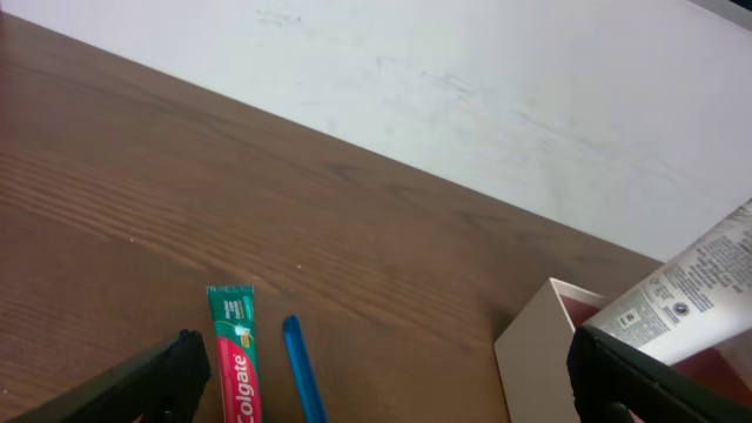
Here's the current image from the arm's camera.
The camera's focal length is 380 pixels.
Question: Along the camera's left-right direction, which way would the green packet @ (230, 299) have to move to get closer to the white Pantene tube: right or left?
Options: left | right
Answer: right

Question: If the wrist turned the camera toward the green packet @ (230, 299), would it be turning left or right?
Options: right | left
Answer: left

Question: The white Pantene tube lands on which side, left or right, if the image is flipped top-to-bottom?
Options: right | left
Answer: right

